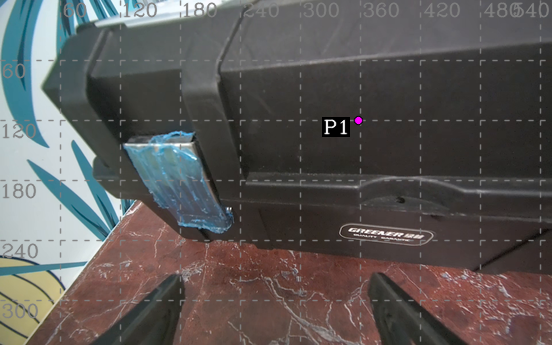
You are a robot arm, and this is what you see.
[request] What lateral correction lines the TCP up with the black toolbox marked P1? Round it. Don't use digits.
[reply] three centimetres to the right
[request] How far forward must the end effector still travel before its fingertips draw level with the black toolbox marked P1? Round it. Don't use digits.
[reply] two centimetres
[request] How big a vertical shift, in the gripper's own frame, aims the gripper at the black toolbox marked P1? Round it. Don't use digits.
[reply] seven centimetres up
